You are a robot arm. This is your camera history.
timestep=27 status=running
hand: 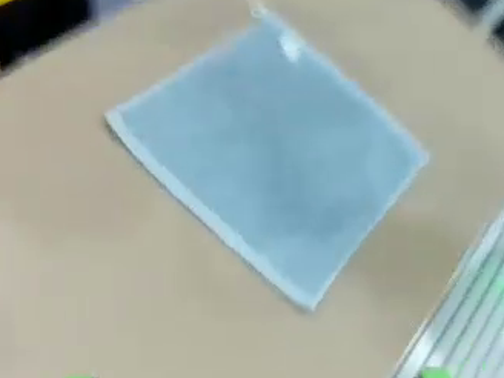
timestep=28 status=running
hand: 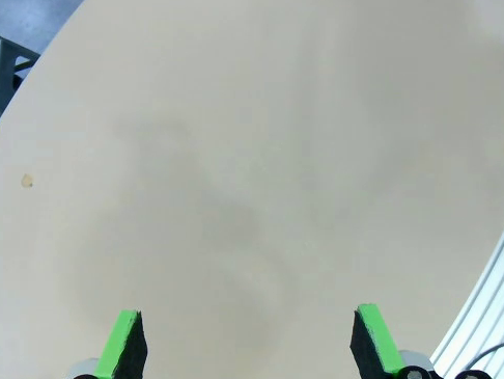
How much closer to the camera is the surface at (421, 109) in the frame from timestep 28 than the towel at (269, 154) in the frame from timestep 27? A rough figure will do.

0.34 m.

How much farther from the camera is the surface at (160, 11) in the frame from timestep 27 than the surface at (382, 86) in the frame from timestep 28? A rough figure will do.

0.39 m.

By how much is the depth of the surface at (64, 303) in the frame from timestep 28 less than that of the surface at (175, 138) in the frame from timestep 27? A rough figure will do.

0.30 m.

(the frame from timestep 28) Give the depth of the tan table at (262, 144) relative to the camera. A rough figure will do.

0.38 m.

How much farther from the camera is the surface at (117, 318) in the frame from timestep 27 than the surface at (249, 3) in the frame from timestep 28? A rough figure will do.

0.14 m.

